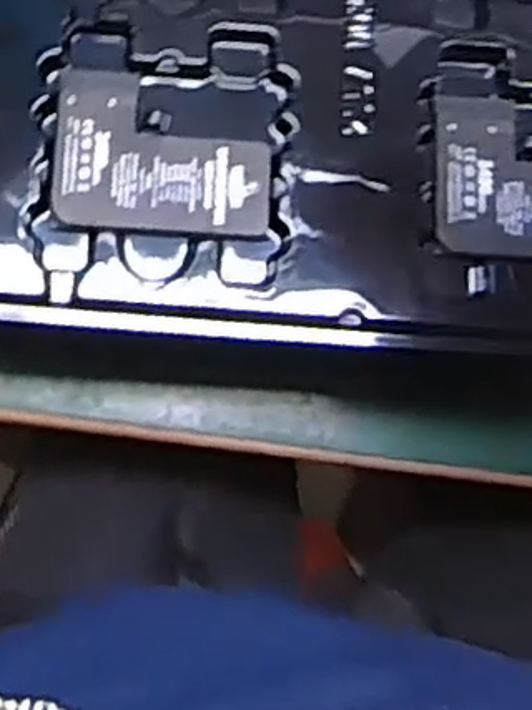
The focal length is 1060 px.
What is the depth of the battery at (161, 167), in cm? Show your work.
Endpoints: (53, 153), (271, 153)
Physical size ≈ 7.7 cm
Size in the image = 271 - 53 = 218 px
Distance = focal length · physical size / size in the image = 1060 · 7.7 / 218 = 37.4 cm
